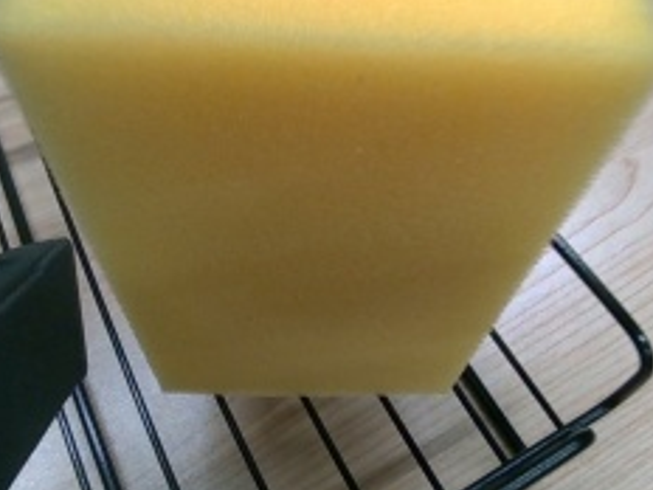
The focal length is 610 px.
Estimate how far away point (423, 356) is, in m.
0.12
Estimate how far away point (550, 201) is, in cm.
7.6
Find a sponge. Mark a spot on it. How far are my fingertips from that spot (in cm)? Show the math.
Where the fingertips would meet: at (362, 269), depth ≈ 11.4 cm
Sponge: at (333, 74), depth ≈ 5.9 cm
Ahead = object depth - fingertip depth = 5.9 - 11.4 = -5.5 cm
Right of the fingertips ≈ -0.7 cm
Down from the fingertips ≈ -2.2 cm
Total distance = √(ahead² + right² + down²) = √((-5.5)² + (-0.7)² + (-2.2)²) = 6.0 cm
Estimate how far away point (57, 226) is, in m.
0.21
